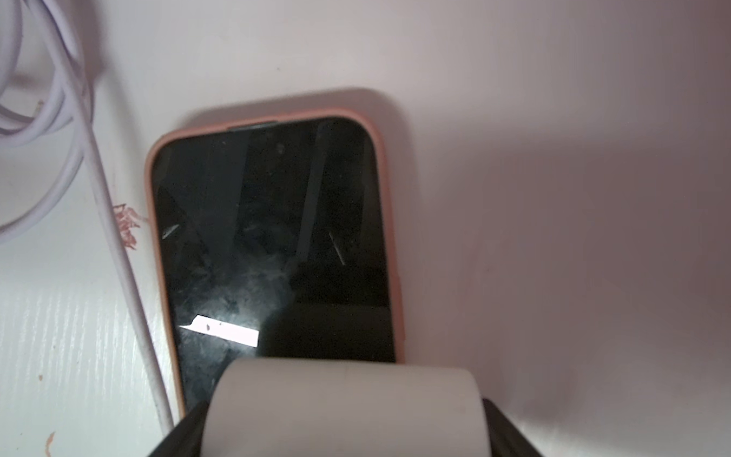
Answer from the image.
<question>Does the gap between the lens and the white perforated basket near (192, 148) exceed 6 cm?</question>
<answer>not in this picture</answer>
<question>What's the depth of the phone near (274, 234) in this frame?</question>
<answer>10.9 cm</answer>
<question>Determine whether the surface at (262, 348) is positioned at a distance of less than 4.8 cm from the camera.</question>
<answer>no</answer>
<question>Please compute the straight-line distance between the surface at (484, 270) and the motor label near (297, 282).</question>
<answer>motor label not visible</answer>
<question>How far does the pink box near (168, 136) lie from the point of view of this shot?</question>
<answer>pink box not found</answer>
<question>What is the true 3D distance from the surface at (675, 438) to the surface at (258, 173)?</question>
<answer>14.4 cm</answer>
